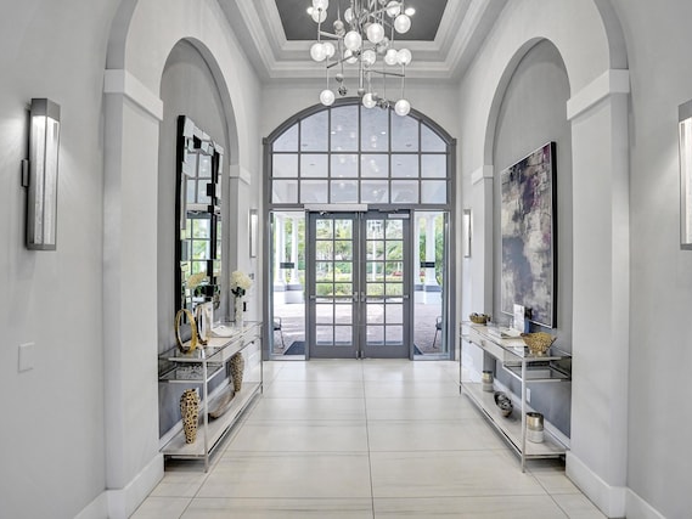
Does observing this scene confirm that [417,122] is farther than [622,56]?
Yes

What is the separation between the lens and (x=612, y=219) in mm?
2664

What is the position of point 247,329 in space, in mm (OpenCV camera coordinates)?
(-941, 675, 4445)

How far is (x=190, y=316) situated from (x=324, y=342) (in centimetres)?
366

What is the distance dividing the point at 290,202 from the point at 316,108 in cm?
143

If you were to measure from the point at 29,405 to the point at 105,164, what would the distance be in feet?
4.34

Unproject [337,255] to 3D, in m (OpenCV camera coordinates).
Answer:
(-0.12, -0.06, 6.92)

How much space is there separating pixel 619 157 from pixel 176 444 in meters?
3.54

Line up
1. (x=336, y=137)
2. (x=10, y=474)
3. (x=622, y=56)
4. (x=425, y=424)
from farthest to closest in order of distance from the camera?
(x=336, y=137)
(x=425, y=424)
(x=622, y=56)
(x=10, y=474)

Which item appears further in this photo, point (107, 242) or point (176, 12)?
point (176, 12)

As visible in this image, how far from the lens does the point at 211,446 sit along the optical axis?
3399mm

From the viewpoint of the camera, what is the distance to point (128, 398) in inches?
108

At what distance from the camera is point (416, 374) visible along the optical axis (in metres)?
6.00

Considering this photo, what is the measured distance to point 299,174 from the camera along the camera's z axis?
690 centimetres

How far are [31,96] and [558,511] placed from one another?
352 centimetres

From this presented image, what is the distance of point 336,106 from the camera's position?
22.5 feet

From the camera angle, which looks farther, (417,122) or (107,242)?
(417,122)

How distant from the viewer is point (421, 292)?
7217mm

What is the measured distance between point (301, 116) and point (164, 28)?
363cm

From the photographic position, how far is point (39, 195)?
204 centimetres

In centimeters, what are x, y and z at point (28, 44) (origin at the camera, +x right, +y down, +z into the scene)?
(-138, -94, 204)

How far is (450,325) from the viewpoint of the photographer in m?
6.85

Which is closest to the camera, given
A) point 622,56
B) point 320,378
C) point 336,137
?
point 622,56
